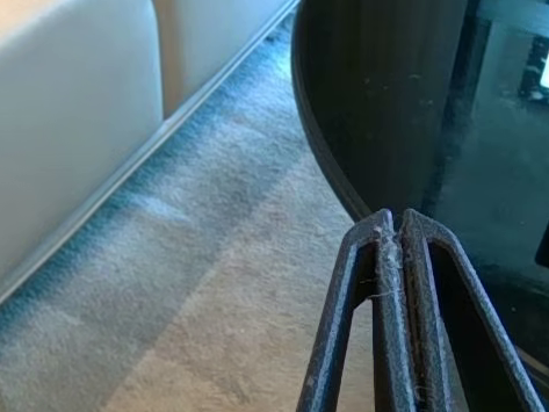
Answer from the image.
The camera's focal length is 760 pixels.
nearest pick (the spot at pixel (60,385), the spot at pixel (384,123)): The spot at pixel (384,123)
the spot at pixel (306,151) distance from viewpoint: 1280 mm
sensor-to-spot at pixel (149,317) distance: 1034 mm
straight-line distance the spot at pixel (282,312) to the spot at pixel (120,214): 317 mm
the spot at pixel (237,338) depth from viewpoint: 1000 mm
